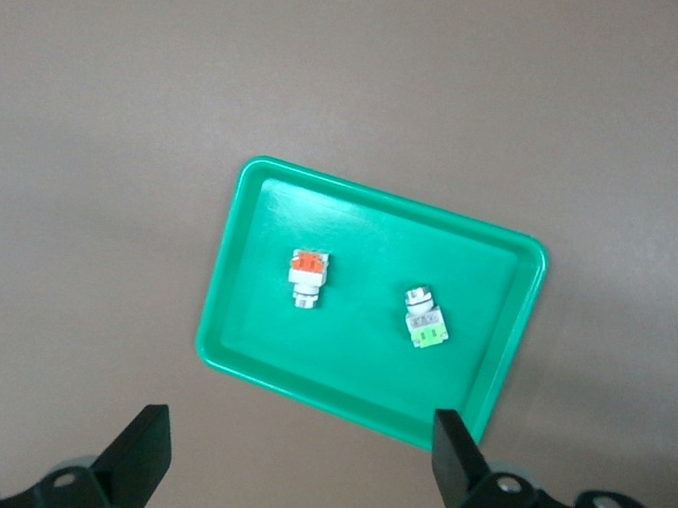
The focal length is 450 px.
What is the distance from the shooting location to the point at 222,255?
1.667 feet

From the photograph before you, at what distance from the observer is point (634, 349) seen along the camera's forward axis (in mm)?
466

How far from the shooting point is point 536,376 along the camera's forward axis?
0.484m

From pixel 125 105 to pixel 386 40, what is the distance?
31.4 cm

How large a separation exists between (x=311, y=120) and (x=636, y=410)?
0.467 meters

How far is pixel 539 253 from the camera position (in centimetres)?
44.8

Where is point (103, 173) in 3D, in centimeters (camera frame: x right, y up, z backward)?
(-29.0, 9.9, -54.5)

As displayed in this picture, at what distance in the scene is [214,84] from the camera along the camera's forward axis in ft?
1.682

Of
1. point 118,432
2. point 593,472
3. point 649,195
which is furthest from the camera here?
point 118,432

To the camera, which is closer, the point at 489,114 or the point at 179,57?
the point at 489,114

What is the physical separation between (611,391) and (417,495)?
0.802 feet

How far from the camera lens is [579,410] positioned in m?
0.480

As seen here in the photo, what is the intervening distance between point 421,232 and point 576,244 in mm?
160

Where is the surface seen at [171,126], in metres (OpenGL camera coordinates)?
(-0.197, 0.150, -0.525)

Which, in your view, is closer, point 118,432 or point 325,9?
point 325,9

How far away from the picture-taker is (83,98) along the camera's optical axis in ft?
1.773

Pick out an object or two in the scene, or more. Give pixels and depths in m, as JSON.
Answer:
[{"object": "tray", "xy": [247, 343], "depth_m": 0.536}]

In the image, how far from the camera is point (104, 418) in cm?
57.7
